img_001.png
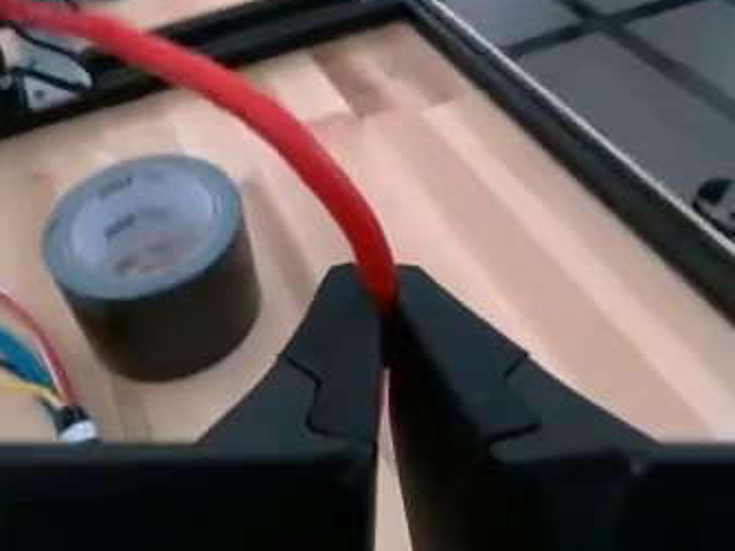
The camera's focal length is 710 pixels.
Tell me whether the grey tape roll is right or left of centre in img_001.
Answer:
Left.
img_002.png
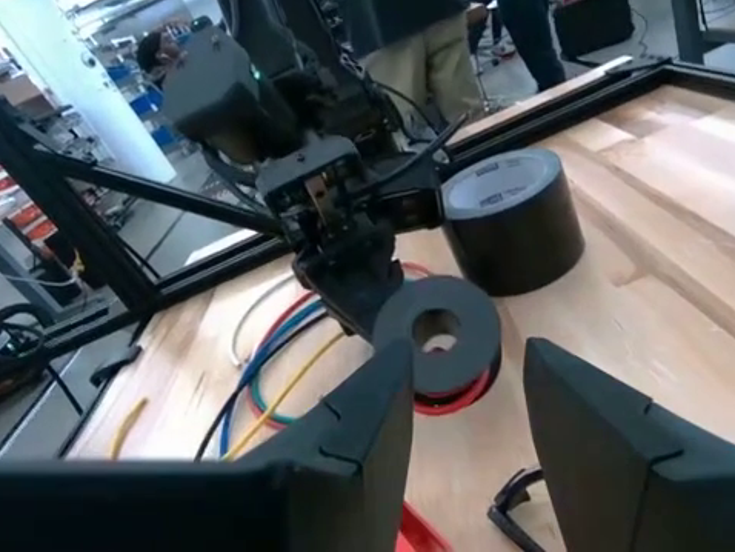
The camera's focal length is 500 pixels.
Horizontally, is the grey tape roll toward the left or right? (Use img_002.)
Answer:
Right.
